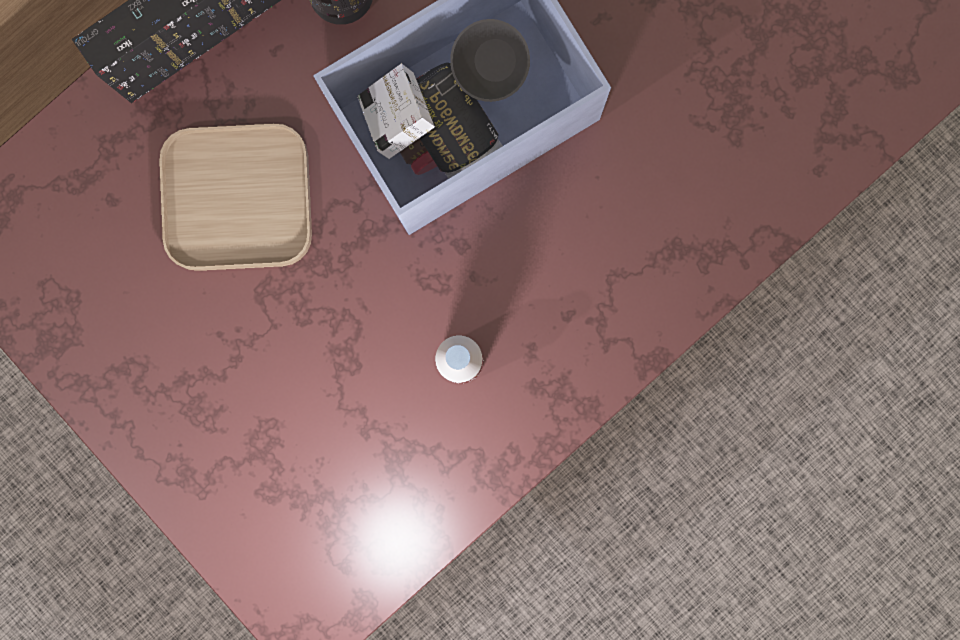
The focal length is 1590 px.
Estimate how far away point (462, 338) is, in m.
1.99
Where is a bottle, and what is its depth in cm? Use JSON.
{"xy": [459, 359], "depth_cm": 193.5}
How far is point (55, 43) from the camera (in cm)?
242.6
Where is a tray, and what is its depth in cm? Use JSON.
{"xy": [235, 197], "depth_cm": 213.4}
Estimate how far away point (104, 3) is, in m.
2.44
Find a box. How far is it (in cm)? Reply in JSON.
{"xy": [395, 111], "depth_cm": 194.1}
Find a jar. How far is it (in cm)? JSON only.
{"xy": [454, 123], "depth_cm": 198.2}
